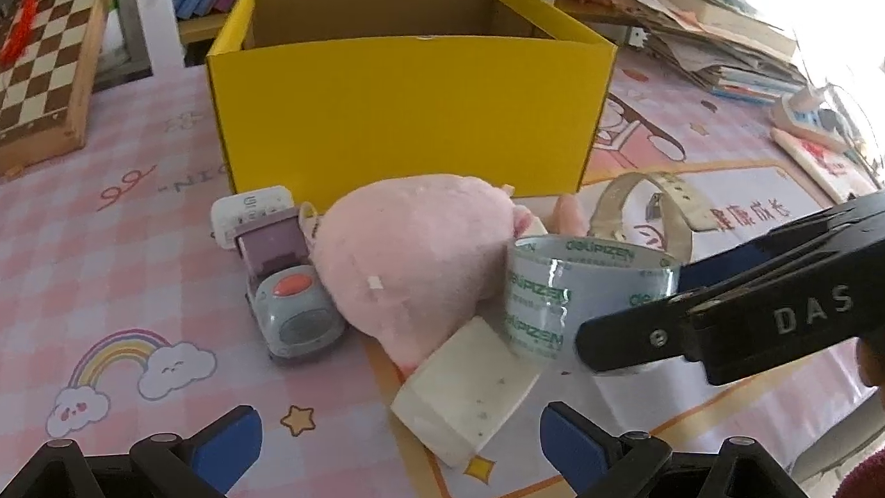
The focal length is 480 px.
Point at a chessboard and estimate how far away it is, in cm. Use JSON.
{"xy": [31, 119], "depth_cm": 33.1}
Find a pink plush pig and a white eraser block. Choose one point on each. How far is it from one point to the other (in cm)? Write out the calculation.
Pink plush pig: pixel (404, 255), depth: about 19.4 cm
White eraser block: pixel (458, 400), depth: about 18.5 cm
Gap in the image plane: about 6.1 cm
Depth gap = 19.4 - 18.5 = 0.9 cm
Distance = sqrt(gap in the image plane^2 + depth gap^2) = sqrt(6.1^2 + 0.9^2) = 6.2 cm
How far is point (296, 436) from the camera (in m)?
0.207
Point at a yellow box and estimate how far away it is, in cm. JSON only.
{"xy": [344, 84], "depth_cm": 24.0}
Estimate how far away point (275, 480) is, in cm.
19.3
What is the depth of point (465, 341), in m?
0.199
